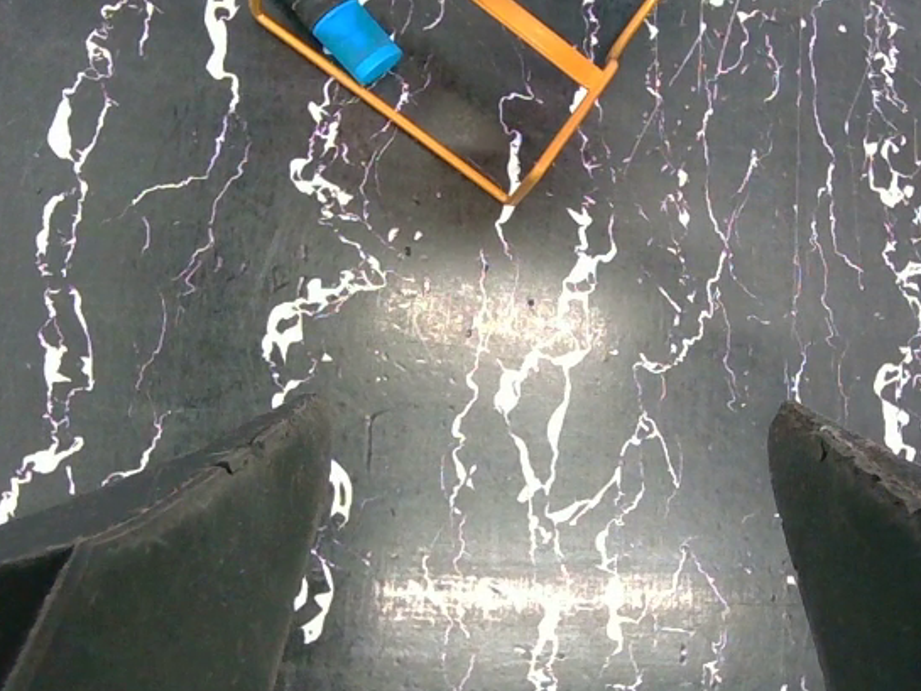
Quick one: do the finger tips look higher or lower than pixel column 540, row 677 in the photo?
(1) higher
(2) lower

(1) higher

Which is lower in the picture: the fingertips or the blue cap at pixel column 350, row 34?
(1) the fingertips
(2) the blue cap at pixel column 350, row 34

(1) the fingertips

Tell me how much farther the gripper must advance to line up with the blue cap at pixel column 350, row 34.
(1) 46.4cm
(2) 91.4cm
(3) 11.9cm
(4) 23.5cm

(4) 23.5cm

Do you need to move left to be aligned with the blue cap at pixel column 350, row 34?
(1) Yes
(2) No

(1) Yes

